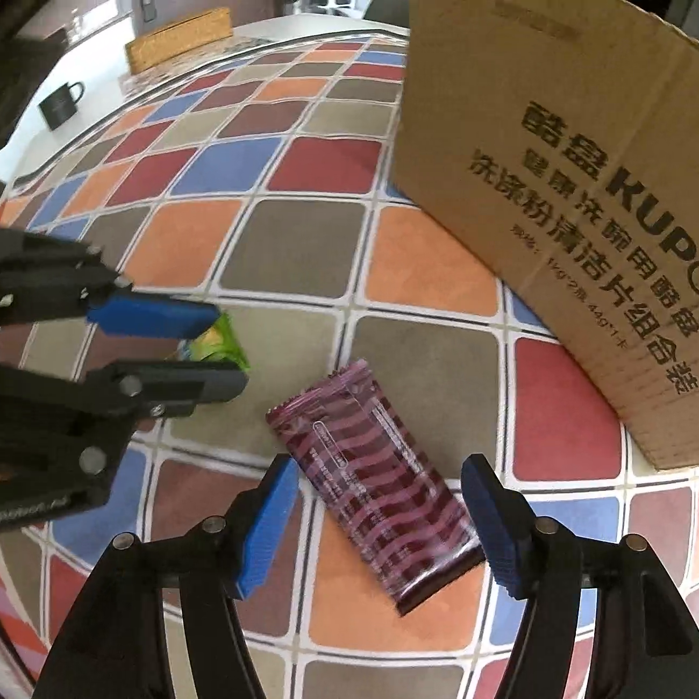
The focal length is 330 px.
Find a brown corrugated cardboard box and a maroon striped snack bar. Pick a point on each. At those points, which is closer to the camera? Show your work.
Brown corrugated cardboard box: at (582, 144), depth ≈ 7.4 cm
Maroon striped snack bar: at (394, 506), depth ≈ 11.4 cm
Comparison: 7.4 < 11.4
Answer: brown corrugated cardboard box
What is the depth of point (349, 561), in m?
0.113
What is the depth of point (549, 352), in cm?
14.9
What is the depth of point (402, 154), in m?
0.150
